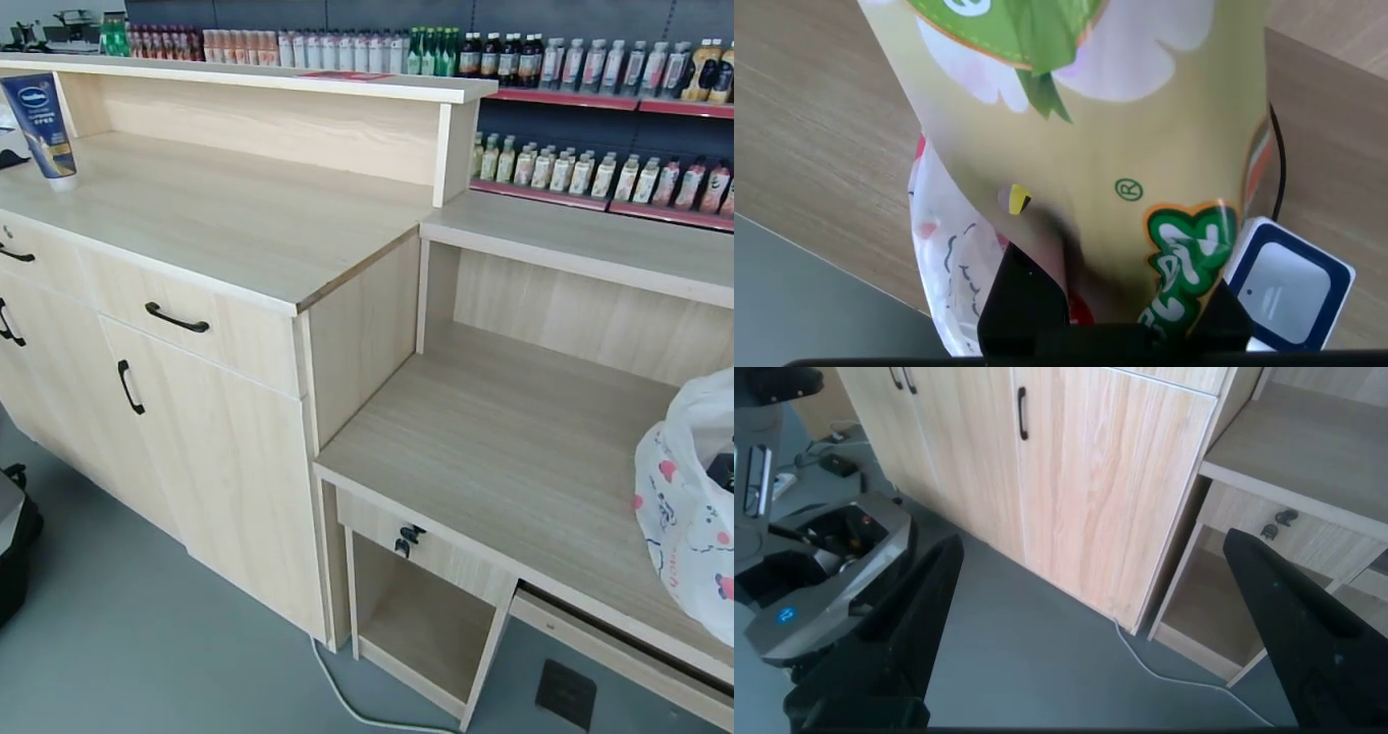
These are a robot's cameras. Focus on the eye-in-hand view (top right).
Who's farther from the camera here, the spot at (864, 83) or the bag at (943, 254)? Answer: spot at (864, 83)
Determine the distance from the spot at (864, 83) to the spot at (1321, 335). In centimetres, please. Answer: 45.0
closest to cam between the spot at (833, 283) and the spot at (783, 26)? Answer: spot at (833, 283)
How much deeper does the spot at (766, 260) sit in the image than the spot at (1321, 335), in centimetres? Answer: 5.0
